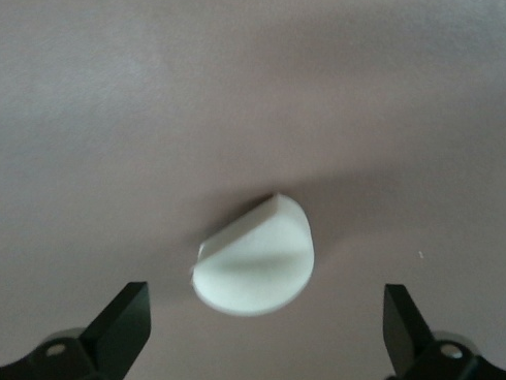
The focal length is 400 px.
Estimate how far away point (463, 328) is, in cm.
25.2
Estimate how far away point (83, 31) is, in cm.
19.8
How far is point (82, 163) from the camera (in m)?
0.214
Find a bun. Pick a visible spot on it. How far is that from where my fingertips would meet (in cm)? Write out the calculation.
Where the fingertips would meet: pixel (266, 307), depth ≈ 16.4 cm
Bun: pixel (254, 265), depth ≈ 20.3 cm
Ahead = object depth - fingertip depth = 20.3 - 16.4 = 3.9 cm
Right of the fingertips ≈ -0.8 cm
Down from the fingertips ≈ -0.7 cm
Distance = √(ahead² + right² + down²) = √(3.9² + (-0.8)² + (-0.7)²) = 4.0 cm
